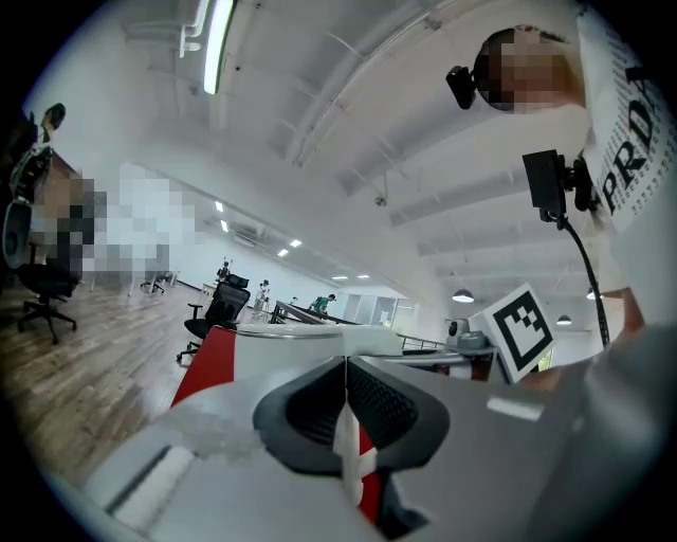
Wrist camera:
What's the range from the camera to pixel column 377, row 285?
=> About 5.267 meters
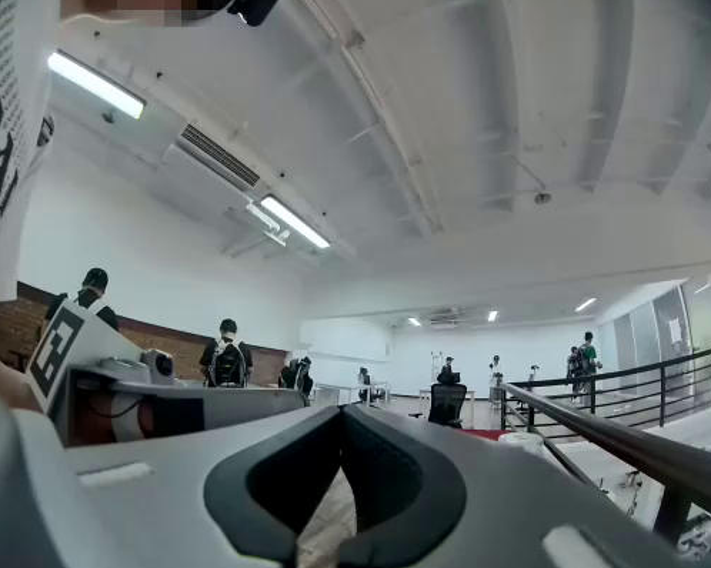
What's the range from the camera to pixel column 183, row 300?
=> About 2.385 meters
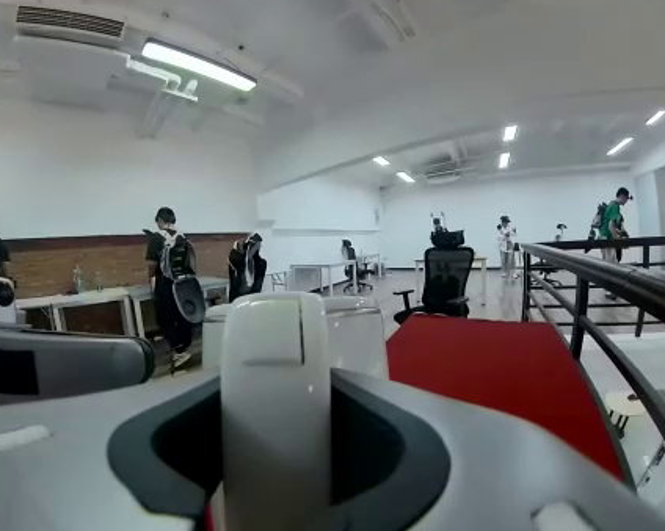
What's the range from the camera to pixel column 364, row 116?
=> About 2.407 meters
